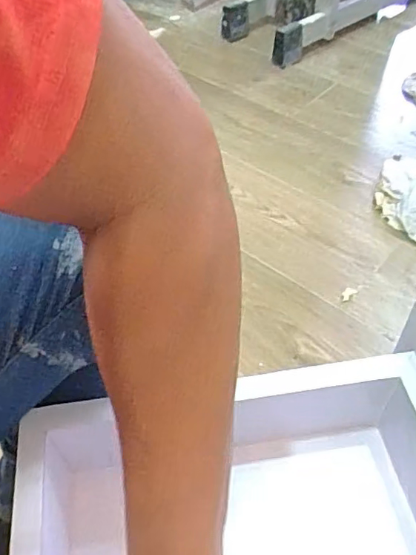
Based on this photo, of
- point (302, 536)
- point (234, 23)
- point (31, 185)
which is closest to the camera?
point (31, 185)

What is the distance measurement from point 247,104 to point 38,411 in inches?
40.74

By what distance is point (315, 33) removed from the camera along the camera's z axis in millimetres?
1359

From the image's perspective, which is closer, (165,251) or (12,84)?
(12,84)

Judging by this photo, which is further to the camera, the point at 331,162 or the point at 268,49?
the point at 268,49

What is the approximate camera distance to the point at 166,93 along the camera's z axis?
21.6 cm

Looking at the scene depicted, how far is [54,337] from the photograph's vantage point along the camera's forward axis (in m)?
0.348

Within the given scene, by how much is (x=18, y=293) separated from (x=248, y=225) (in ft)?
2.244

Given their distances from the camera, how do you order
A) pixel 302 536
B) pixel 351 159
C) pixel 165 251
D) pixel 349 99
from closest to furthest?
pixel 165 251
pixel 302 536
pixel 351 159
pixel 349 99

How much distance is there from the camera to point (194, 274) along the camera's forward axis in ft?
0.749

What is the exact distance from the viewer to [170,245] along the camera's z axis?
0.220 meters

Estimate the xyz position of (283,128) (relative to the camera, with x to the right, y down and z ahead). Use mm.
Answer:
(172, -338, 1194)

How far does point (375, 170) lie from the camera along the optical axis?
3.532 feet

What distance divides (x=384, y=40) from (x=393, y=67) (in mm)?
121

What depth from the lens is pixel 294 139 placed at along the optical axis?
1169mm

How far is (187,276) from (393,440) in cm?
29.0

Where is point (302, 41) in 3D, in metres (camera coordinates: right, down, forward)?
(0.240, -0.598, 1.340)

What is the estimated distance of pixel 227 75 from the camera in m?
1.324

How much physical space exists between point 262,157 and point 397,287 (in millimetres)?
441

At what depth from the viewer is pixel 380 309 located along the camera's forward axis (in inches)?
32.98

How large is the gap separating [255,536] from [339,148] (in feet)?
2.940

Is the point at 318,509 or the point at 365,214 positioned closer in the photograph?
the point at 318,509

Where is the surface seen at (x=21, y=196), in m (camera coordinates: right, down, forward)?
(-0.068, -0.030, 0.192)
